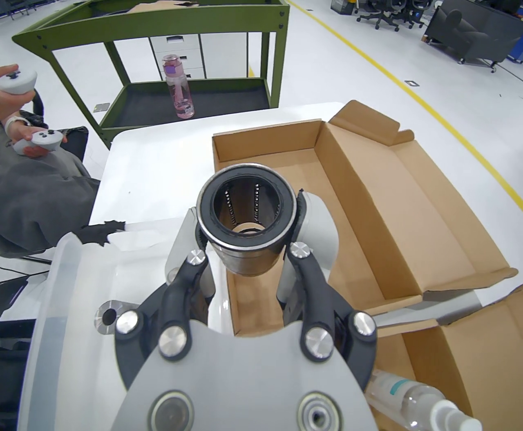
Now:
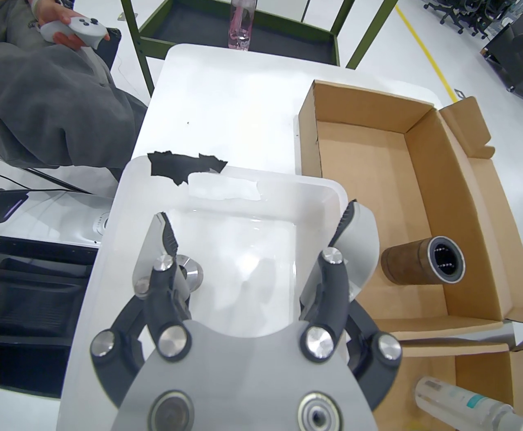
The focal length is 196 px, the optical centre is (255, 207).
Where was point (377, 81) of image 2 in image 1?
[287, 111]
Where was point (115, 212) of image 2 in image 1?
[51, 276]
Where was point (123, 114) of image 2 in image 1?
[84, 196]
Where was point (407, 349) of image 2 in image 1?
hidden
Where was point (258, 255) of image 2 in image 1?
hidden
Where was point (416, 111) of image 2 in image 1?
[311, 128]
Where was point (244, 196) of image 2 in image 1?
[160, 241]
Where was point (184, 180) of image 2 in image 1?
[106, 241]
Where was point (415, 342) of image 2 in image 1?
hidden
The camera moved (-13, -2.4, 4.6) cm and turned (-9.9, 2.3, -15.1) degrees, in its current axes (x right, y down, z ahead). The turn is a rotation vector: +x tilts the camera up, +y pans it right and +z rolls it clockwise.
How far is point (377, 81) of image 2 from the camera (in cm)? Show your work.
Same point in image 1: (287, 111)
Lens distortion: too large to triangulate
Estimated depth ≈ 39.9 cm
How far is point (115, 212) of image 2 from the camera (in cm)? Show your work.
Same point in image 1: (51, 276)
Lens distortion: too large to triangulate
Estimated depth ≈ 14.9 cm
